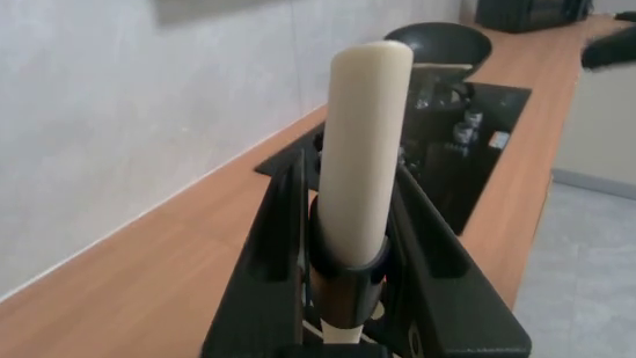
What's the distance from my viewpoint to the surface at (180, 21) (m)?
0.657 m
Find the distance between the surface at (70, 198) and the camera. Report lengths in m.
0.578 m
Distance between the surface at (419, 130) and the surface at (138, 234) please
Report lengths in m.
0.571 m
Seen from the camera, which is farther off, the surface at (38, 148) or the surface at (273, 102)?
the surface at (273, 102)
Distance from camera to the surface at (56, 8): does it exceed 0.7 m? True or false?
false
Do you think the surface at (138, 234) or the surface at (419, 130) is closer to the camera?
the surface at (138, 234)
